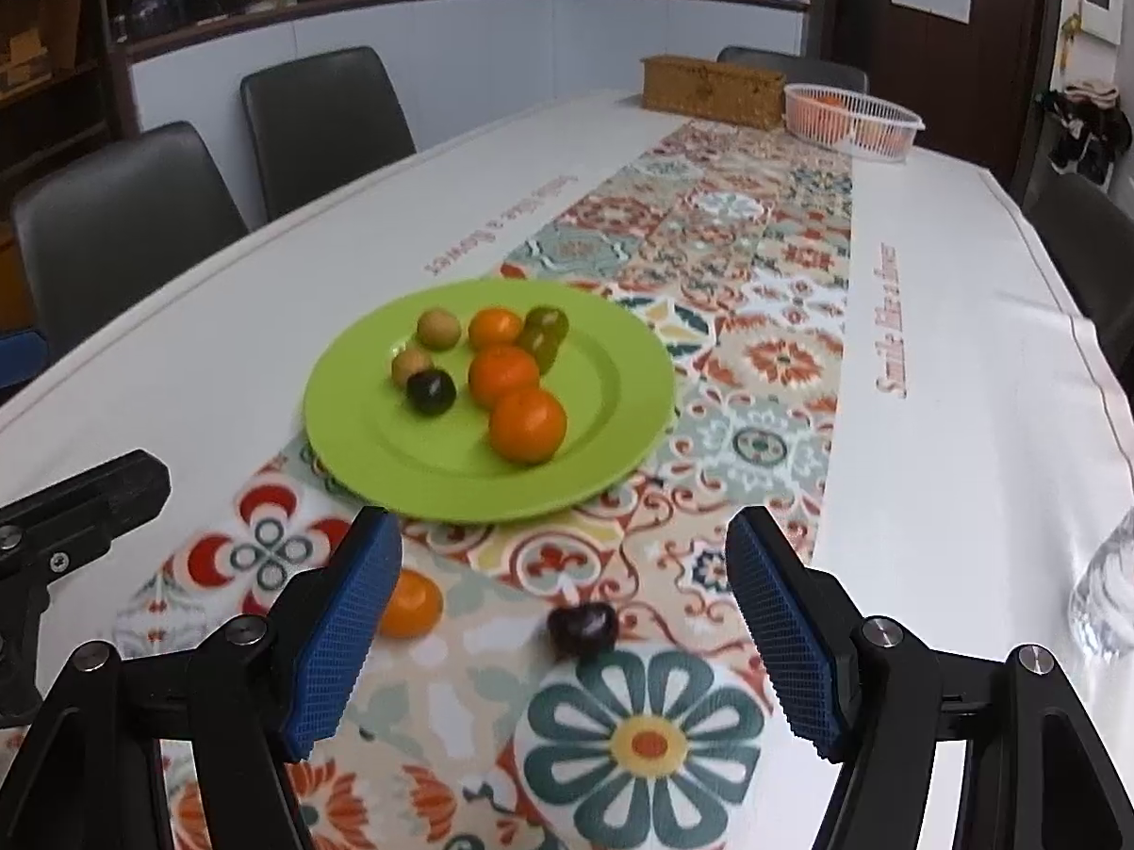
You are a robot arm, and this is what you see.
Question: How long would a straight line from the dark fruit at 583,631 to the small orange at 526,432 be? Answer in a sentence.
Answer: Measured point to point, the dark fruit at 583,631 and the small orange at 526,432 are 10.7 centimetres apart.

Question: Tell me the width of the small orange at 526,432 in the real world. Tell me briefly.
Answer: For the small orange at 526,432, the width is 3.8 centimetres.

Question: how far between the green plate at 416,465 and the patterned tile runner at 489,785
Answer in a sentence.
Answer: As the crow flies, the green plate at 416,465 to the patterned tile runner at 489,785 is 16.5 centimetres.

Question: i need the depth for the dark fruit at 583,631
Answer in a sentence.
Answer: In camera coordinates, the dark fruit at 583,631 has a depth of 20.7 centimetres.

